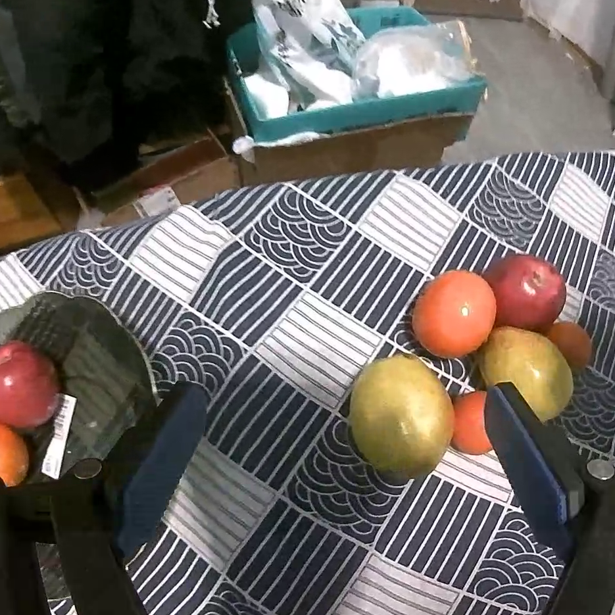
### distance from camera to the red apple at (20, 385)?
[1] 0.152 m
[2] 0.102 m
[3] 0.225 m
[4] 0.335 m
3

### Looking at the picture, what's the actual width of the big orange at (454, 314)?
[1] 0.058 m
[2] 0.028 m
1

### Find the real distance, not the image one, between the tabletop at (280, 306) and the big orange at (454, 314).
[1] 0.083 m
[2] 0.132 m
2

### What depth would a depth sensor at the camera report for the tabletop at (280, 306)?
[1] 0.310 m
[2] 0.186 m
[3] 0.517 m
1

